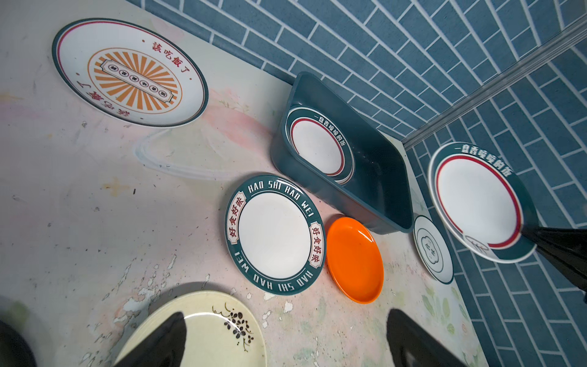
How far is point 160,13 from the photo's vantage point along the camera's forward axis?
39.9 centimetres

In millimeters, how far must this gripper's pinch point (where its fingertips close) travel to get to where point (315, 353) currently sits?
262

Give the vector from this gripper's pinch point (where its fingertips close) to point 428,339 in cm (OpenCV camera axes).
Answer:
(5.2, -0.5, -2.1)

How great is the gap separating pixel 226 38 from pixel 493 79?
78.1 cm

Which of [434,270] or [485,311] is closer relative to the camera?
[434,270]

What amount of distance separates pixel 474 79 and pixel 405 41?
30.9 centimetres

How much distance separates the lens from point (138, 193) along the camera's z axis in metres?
0.26

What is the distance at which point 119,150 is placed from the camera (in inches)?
10.34

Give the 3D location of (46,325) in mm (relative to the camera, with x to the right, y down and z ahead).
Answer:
(-210, 101, 178)

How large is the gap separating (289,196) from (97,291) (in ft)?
0.89

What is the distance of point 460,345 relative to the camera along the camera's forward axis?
507 millimetres

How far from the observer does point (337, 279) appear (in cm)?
36.1

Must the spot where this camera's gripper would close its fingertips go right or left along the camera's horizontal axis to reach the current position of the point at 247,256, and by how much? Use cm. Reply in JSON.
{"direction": "left", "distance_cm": 5.4}

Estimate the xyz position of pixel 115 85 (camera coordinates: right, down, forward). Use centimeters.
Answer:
(-23.8, -15.2, 28.8)

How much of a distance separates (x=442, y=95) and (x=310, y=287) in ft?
2.38

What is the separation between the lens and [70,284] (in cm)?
19.6

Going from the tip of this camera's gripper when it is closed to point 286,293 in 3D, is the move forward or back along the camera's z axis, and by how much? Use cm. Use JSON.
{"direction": "forward", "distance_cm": 19.6}

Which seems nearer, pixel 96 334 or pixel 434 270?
pixel 96 334

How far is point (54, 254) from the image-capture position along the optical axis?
19.7cm

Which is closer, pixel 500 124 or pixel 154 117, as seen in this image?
pixel 154 117

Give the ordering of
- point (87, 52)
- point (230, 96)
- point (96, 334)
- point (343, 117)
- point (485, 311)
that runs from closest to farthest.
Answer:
point (96, 334) → point (87, 52) → point (230, 96) → point (343, 117) → point (485, 311)

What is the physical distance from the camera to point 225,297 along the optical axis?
0.812ft

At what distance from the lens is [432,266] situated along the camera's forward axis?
56.7 cm

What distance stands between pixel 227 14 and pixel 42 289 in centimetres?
49.0

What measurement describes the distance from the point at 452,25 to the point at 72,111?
2.426 ft

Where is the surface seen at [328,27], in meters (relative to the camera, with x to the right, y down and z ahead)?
(0.093, -0.355, 0.451)

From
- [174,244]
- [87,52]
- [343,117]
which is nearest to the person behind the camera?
[174,244]
